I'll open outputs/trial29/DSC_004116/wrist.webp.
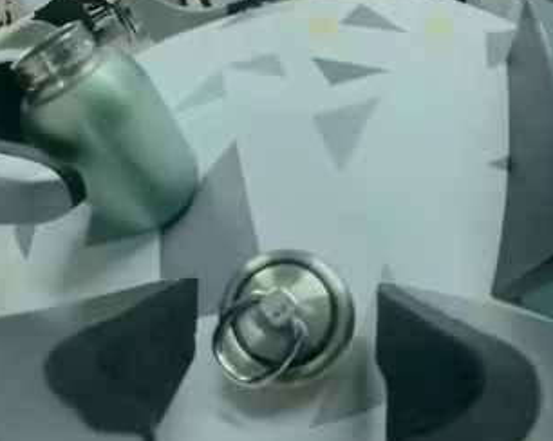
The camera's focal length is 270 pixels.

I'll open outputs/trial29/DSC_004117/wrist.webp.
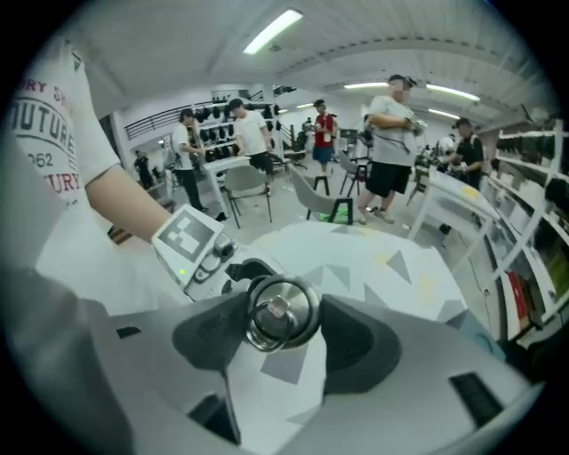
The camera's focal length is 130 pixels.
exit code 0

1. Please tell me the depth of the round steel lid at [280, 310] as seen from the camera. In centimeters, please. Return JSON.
{"value_cm": 8.3}
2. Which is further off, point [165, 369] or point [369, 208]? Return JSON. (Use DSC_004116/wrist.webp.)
{"value": "point [369, 208]"}
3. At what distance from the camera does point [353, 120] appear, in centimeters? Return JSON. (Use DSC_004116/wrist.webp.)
{"value_cm": 18.3}
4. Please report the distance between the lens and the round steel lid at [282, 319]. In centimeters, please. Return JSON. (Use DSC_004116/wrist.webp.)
{"value_cm": 10.0}
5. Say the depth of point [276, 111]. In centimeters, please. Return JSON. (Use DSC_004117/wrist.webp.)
{"value_cm": 256.3}
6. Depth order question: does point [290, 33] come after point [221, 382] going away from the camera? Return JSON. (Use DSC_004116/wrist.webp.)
{"value": true}
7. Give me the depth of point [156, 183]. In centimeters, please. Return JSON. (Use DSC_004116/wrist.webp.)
{"value_cm": 14.3}
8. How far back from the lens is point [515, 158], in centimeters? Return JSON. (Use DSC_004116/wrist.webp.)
{"value_cm": 12.9}
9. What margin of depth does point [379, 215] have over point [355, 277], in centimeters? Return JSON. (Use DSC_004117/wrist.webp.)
{"value_cm": 140.6}
